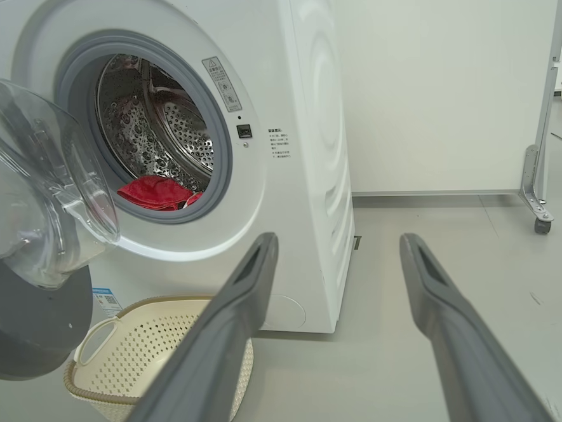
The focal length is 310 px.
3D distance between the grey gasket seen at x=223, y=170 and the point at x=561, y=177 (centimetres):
137
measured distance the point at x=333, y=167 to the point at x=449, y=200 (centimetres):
72
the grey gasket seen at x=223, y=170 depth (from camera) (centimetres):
54
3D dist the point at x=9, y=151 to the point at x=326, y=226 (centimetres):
44
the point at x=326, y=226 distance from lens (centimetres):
59
